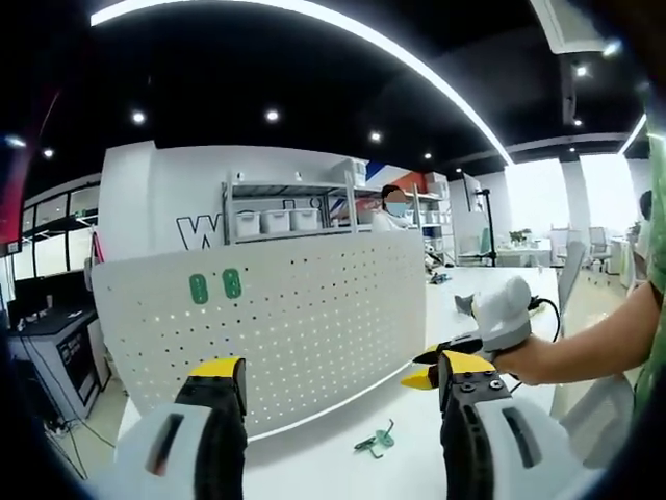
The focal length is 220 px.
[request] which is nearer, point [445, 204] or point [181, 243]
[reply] point [181, 243]
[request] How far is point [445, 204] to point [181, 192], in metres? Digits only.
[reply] 5.15
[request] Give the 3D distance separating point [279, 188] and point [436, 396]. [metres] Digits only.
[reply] 2.46
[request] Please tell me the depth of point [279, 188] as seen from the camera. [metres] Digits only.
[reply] 2.39
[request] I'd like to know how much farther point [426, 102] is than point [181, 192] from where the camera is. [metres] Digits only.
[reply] 0.37
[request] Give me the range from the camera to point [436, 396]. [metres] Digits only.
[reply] 0.38
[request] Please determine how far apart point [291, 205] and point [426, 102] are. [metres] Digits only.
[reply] 2.48
